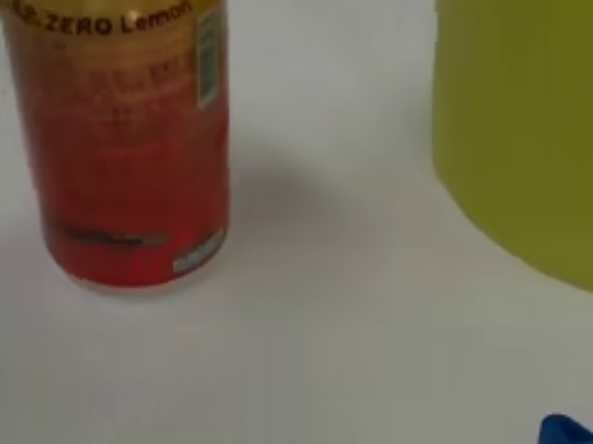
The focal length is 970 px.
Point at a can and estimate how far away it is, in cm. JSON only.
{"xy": [115, 30], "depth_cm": 25.2}
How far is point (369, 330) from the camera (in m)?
0.316
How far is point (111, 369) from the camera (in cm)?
30.7
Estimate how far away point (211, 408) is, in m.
0.295
